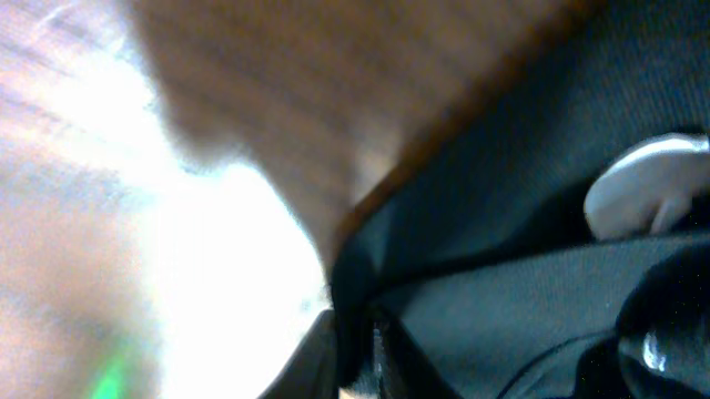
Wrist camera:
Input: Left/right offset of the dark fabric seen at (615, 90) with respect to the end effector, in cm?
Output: 5.1 cm right
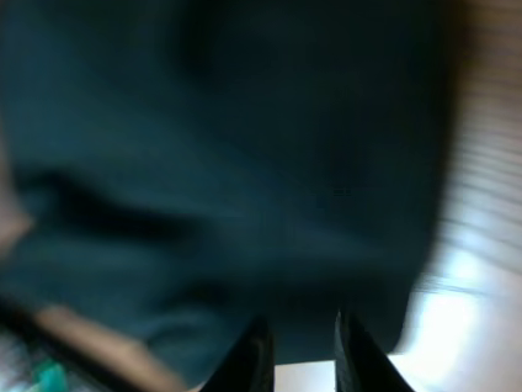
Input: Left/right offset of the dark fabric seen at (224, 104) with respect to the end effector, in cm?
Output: 3.5 cm left
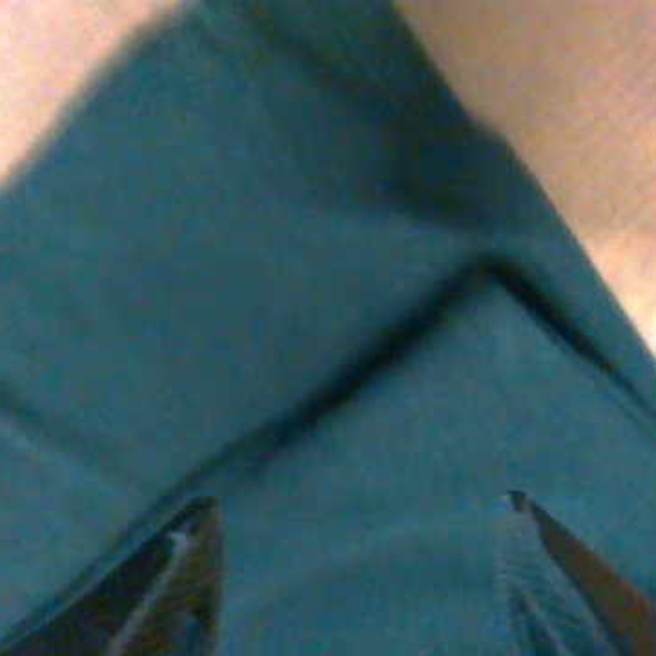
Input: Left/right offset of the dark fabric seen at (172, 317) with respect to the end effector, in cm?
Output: 7.1 cm left
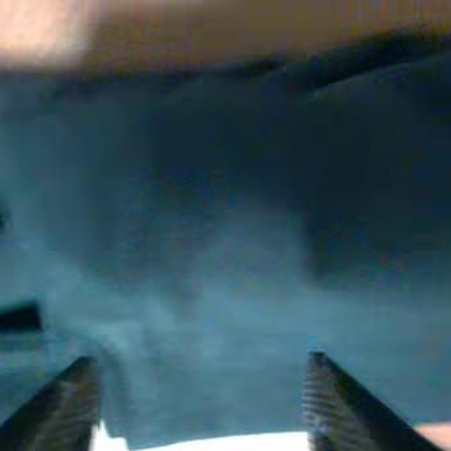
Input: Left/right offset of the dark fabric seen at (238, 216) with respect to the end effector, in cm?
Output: 1.3 cm right
